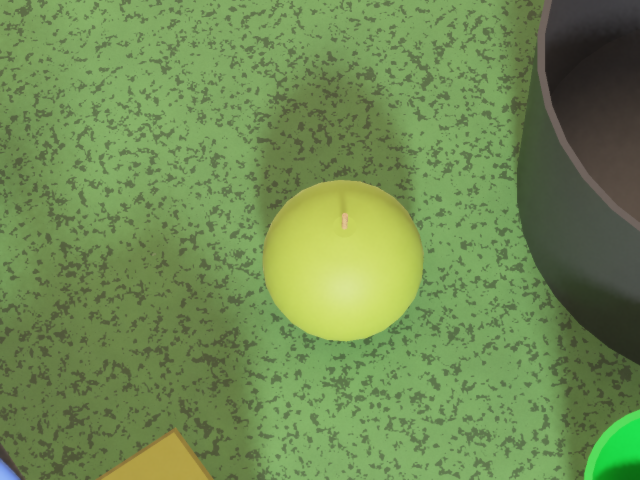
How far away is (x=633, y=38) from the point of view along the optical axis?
3.070 feet

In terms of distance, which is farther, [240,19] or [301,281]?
[240,19]

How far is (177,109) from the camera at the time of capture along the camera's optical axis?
0.92 metres

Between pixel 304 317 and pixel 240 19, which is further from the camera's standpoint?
pixel 240 19

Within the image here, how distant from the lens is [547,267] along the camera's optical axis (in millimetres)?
871

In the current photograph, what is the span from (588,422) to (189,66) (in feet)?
0.83

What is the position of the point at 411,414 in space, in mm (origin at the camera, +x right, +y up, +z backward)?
(40, -76, -854)

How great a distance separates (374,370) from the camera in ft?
2.83

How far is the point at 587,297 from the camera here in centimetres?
84.7

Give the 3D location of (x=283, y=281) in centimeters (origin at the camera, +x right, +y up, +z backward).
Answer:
(-1.5, -1.8, -82.9)

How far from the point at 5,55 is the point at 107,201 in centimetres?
9.4

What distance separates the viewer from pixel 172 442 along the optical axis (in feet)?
2.44

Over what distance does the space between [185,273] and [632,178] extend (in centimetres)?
20.9

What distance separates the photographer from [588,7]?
2.907 ft

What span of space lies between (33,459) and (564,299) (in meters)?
0.24

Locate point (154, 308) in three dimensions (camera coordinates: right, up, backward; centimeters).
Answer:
(-7.4, -3.1, -87.5)

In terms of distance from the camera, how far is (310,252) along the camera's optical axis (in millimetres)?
820

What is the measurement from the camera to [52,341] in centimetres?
86.7

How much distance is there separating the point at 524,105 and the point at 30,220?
0.24 m

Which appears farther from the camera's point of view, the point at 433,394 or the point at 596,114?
the point at 596,114

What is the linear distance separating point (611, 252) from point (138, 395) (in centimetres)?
21.5
